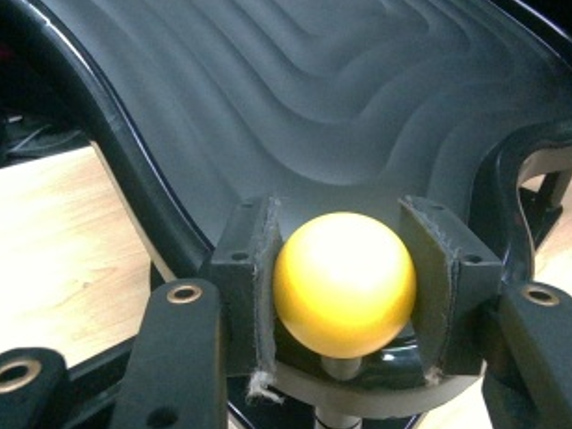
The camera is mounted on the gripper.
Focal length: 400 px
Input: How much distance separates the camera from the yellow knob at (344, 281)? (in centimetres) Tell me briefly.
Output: The yellow knob at (344, 281) is at a depth of 7.8 centimetres.
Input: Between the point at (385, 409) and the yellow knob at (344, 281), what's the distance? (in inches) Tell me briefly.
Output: The estimated distance from the yellow knob at (344, 281) to the point at (385, 409) is 1.5 inches.
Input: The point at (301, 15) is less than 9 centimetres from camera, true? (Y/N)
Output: N
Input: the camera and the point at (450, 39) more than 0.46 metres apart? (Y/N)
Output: N
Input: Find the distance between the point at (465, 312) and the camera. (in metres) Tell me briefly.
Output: Relative to the camera, the point at (465, 312) sits at a depth of 0.073 metres.
